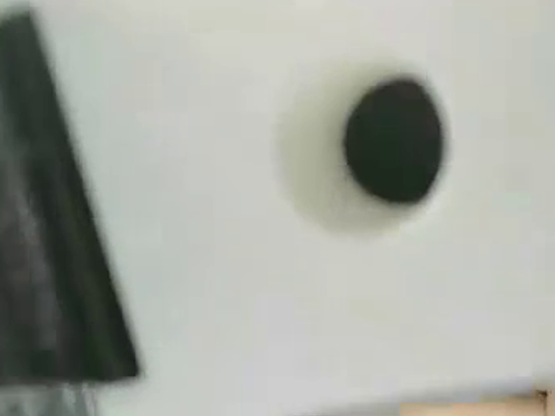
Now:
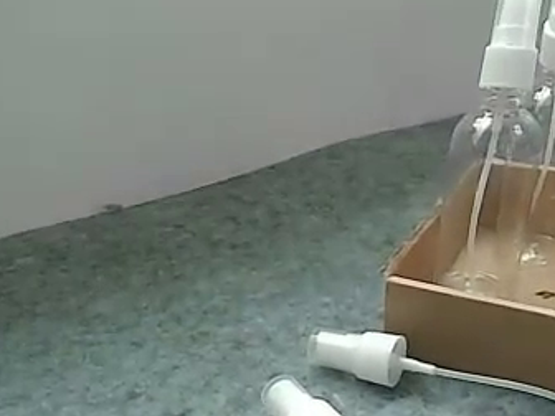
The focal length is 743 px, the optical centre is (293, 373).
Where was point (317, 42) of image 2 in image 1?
hidden
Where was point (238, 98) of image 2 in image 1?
hidden
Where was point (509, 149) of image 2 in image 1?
hidden
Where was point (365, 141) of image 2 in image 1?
hidden
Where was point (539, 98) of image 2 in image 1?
hidden
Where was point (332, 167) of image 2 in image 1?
hidden
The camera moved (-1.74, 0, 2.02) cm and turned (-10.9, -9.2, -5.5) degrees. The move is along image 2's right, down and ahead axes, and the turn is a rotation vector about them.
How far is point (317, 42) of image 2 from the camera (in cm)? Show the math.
Same point in image 1: hidden, so can't triangulate
Depth by eye: about 51.3 cm
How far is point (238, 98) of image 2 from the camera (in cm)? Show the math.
Same point in image 1: hidden, so can't triangulate
Depth by eye: about 50.1 cm
